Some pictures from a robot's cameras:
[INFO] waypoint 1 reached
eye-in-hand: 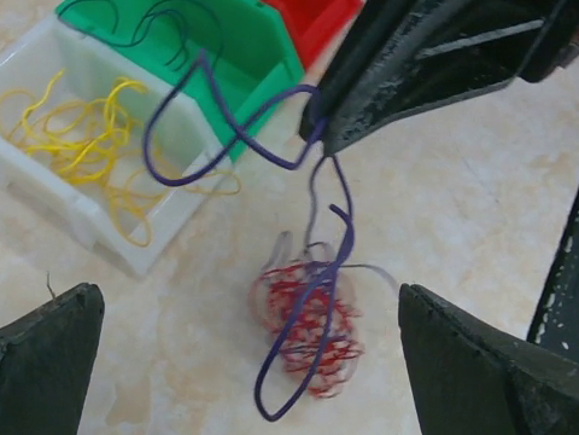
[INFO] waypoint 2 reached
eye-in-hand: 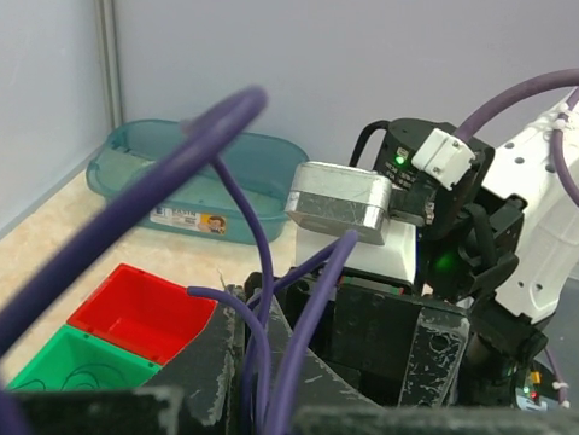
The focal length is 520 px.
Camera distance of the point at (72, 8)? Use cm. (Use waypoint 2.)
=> 86.9
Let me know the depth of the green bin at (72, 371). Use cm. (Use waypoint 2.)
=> 60.3
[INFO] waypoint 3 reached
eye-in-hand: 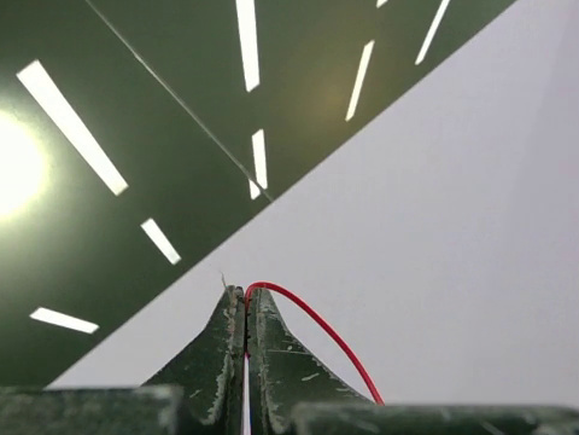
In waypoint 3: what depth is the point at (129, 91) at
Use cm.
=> 101.7
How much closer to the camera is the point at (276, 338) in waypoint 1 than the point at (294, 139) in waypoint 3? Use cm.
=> 62.0
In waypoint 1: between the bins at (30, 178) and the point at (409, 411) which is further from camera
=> point at (409, 411)
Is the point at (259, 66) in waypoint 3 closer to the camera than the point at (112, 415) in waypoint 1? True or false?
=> False
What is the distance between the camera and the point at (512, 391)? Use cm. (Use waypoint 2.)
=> 68.6
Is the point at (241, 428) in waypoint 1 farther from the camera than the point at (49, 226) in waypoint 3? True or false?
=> False
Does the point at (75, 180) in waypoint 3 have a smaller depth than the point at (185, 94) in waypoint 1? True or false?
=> False
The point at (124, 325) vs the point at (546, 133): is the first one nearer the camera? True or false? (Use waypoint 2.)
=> False
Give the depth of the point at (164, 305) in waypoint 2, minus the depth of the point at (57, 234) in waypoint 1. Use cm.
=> 29.4
